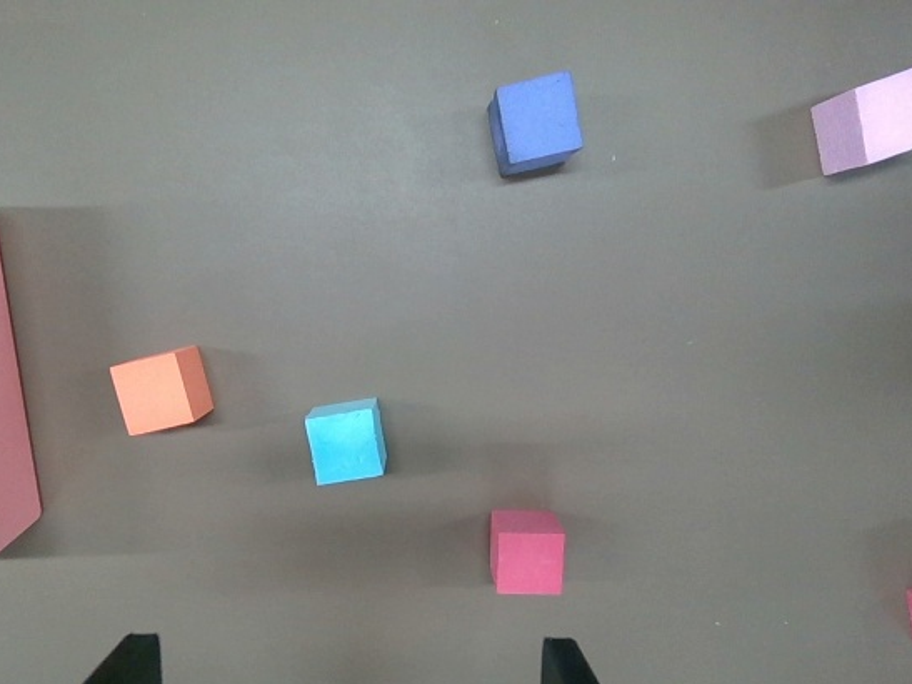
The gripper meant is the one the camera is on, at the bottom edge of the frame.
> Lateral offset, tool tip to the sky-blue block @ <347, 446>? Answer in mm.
Left 31mm
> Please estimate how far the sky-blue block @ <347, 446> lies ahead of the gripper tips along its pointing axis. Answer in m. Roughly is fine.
0.39m
